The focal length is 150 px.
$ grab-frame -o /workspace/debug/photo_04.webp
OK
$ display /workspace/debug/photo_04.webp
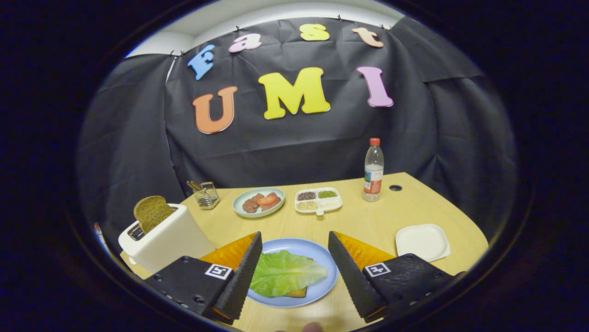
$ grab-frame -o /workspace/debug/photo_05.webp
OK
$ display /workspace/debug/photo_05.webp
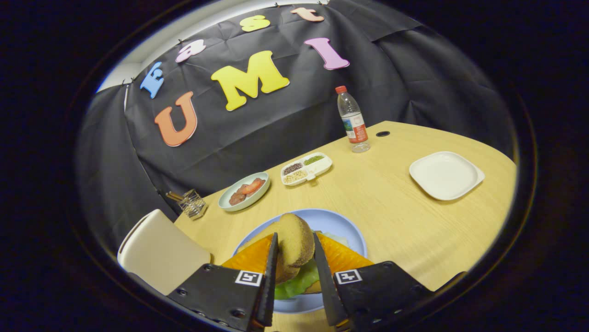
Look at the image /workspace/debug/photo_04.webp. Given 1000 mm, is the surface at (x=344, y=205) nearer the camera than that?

yes

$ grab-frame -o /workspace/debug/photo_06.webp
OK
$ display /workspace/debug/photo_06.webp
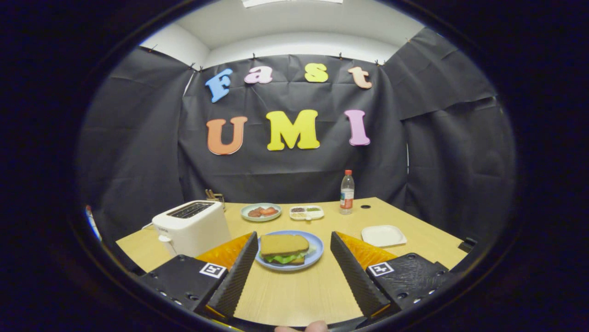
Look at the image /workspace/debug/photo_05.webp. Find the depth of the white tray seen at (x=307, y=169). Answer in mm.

463

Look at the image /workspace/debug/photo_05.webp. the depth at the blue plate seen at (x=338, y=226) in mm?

192

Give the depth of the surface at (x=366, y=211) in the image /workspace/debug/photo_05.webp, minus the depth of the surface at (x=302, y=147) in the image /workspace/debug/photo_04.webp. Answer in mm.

-563

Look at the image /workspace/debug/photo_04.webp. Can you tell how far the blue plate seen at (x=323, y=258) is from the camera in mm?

239

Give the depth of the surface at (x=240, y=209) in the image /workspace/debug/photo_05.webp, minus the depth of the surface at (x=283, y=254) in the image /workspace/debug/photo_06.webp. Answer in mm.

87

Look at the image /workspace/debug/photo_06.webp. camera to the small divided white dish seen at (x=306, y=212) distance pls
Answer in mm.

677

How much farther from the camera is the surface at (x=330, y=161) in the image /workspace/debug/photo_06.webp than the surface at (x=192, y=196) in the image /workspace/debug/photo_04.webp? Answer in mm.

334

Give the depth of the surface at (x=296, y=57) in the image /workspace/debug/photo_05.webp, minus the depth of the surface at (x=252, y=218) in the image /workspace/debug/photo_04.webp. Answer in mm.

140

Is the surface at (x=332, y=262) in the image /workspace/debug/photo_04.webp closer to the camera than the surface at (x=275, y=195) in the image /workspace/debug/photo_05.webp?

yes

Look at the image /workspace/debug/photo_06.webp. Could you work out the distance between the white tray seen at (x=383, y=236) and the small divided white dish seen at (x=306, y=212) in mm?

385

